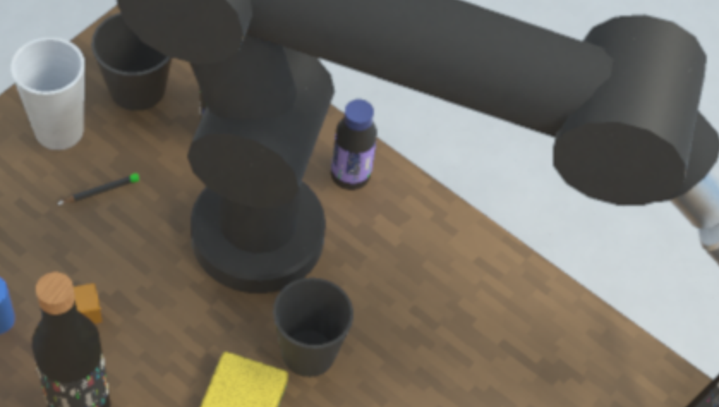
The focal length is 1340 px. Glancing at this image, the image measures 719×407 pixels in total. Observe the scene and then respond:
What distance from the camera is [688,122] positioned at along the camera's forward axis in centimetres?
108.3

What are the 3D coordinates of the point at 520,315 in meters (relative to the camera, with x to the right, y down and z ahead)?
(0.165, 0.114, 1.381)

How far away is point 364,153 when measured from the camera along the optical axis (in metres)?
1.40

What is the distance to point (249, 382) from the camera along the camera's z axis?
128.3 cm

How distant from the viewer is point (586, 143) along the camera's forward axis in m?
1.08

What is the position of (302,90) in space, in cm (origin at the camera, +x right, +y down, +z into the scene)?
(-5.1, -10.2, 121.3)

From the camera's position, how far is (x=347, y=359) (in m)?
1.33

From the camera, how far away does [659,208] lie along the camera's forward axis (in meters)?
2.47

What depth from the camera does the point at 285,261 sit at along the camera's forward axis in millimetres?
1351

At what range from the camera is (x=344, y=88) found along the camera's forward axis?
2.56m

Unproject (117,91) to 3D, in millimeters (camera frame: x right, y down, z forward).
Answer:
(-262, -121, 1452)

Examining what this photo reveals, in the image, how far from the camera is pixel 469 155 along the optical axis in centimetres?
250.2
